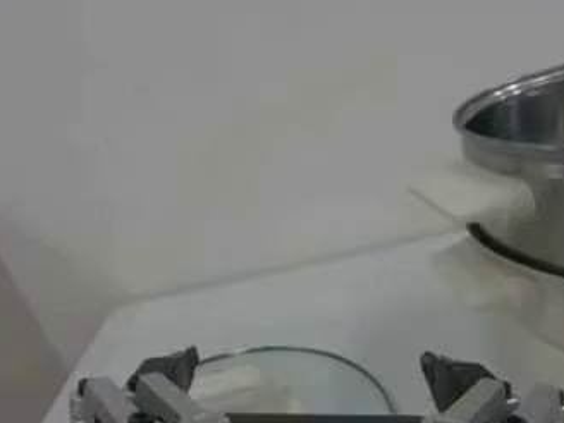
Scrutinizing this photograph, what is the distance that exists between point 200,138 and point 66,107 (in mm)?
174

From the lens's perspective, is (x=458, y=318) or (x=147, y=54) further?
(x=147, y=54)

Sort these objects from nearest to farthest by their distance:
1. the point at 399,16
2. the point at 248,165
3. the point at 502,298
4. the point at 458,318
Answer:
the point at 502,298
the point at 458,318
the point at 399,16
the point at 248,165

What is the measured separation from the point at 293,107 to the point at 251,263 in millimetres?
215

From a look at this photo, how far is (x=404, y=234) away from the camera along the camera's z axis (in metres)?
0.742

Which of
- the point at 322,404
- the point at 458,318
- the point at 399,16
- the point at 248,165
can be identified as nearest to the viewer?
the point at 322,404

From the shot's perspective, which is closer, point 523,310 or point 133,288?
point 523,310

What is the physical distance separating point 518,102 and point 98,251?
1.849 feet

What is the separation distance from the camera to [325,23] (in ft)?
2.216

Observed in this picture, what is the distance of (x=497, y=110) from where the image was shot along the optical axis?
17.40 inches

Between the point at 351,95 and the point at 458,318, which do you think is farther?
the point at 351,95

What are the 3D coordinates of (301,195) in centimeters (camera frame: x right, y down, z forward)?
(2.6, -2.1, 73.6)

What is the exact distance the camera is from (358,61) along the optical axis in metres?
0.685

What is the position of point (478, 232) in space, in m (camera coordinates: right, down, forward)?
(0.129, 0.014, 0.371)

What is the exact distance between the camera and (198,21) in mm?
684

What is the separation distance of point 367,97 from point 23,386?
65.5cm

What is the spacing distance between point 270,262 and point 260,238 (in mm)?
36

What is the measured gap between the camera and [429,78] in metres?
0.685

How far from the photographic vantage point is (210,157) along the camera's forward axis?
729 millimetres

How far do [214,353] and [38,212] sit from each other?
1.116ft

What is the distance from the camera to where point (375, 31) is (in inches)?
26.56

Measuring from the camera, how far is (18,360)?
0.835 meters

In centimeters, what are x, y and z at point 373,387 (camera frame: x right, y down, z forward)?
(8.0, 15.3, 48.7)
